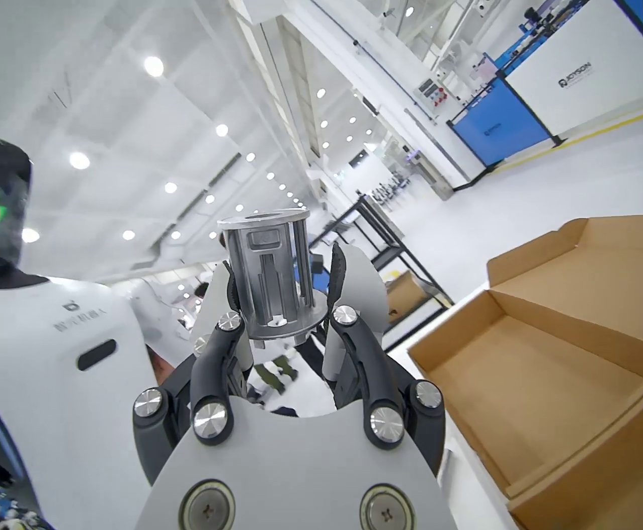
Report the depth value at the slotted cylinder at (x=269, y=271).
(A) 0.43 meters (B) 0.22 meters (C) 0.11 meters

(C) 0.11 meters

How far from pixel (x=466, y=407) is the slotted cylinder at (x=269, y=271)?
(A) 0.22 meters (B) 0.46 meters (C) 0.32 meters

(B) 0.46 meters

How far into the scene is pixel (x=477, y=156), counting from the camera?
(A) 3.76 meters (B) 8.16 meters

(A) 3.76 meters

